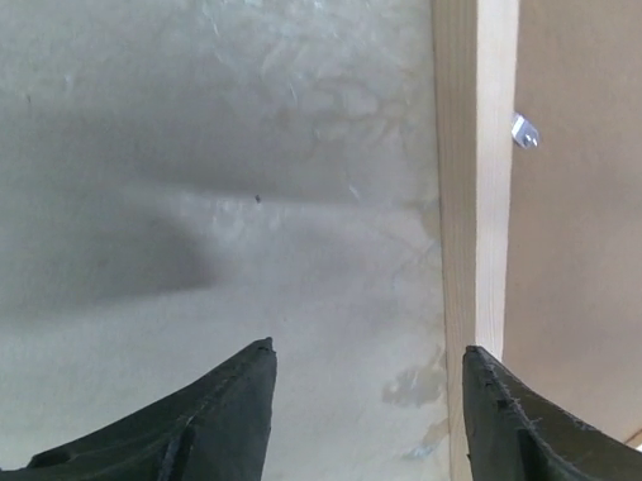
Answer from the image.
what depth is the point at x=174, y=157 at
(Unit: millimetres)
142mm.
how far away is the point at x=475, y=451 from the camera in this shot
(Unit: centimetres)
The camera is 11.3cm from the point at x=475, y=451.
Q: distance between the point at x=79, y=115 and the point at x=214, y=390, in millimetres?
That's roughly 69mm.
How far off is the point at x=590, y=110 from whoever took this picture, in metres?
Roughly 0.188m from the viewpoint.
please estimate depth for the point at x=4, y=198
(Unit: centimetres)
That's 13.1cm.
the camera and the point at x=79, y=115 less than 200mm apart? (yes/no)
yes
